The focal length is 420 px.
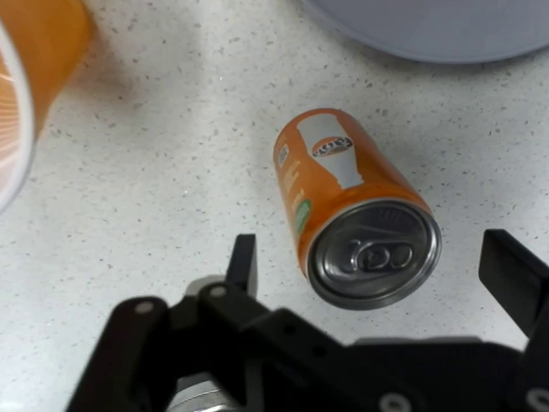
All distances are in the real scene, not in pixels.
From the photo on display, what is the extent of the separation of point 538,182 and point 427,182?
0.082 metres

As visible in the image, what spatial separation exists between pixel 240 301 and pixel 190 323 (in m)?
0.015

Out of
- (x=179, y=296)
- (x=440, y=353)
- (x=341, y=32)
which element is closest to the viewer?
(x=440, y=353)

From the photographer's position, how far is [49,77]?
0.130 meters

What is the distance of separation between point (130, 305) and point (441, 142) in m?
0.213

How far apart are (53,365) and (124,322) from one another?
0.260 meters

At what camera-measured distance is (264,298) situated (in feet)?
0.994

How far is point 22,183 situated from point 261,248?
0.593ft

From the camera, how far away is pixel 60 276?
0.273 meters

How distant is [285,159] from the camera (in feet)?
0.690

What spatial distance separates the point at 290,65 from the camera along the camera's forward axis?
0.221 meters

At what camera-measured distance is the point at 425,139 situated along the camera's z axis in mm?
253

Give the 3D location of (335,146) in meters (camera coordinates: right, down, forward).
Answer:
(0.027, -0.027, 0.186)

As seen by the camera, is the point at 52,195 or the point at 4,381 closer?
the point at 52,195

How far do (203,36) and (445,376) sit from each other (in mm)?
187

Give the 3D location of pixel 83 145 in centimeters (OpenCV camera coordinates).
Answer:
(-10.3, -3.3, 23.1)

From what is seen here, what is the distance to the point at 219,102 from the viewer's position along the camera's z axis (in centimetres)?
22.7

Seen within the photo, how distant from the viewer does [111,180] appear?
243mm

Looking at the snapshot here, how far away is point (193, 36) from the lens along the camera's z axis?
0.685 feet

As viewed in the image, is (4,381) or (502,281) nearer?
(502,281)

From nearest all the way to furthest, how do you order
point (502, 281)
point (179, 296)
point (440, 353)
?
point (440, 353) < point (502, 281) < point (179, 296)

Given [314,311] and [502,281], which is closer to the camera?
[502,281]

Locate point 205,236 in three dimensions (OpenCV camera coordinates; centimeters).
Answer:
(-4.4, 2.0, 27.0)
